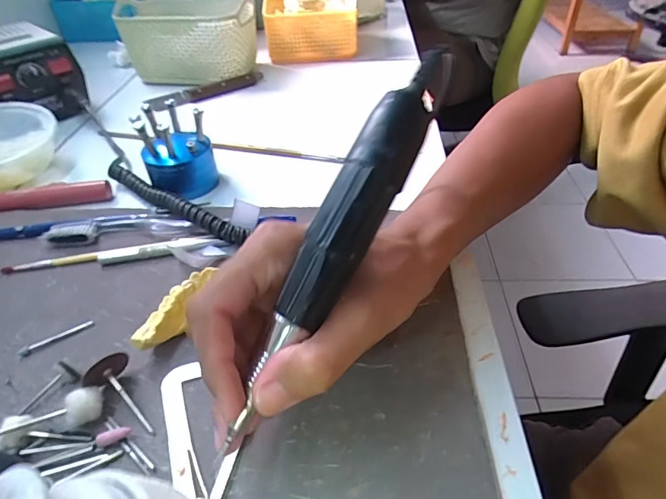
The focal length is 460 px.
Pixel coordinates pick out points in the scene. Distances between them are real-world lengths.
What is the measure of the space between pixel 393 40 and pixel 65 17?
1.768 ft

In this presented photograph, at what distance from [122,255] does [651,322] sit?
1.748 ft

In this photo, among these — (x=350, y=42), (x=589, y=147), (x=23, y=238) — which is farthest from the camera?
(x=350, y=42)

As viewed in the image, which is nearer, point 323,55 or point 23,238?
point 23,238

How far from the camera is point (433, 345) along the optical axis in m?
0.27

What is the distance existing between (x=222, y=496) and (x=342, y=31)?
1.926 ft

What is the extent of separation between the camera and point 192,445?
8.80 inches

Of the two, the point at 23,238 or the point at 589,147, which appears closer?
the point at 589,147

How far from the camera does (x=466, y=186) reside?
0.28 meters

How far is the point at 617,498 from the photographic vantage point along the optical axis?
382mm

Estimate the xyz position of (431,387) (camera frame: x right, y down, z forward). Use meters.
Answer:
(0.053, 0.074, 0.245)

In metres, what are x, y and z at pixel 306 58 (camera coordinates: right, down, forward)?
(-0.037, -0.269, 0.645)

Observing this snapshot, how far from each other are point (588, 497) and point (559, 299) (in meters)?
0.22

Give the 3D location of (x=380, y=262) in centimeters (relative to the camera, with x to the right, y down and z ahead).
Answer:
(2.2, 0.6, 21.1)

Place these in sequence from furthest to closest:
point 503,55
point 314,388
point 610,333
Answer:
point 503,55 > point 610,333 > point 314,388

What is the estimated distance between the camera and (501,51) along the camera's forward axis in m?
1.20

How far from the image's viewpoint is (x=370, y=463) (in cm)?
21.6

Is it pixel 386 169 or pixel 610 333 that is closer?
pixel 386 169

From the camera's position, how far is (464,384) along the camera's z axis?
24.5 centimetres

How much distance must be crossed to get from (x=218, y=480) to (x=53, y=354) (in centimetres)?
13.7

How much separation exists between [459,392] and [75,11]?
83.5 centimetres

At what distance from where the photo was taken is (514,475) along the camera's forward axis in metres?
0.21

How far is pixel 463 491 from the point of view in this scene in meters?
0.20
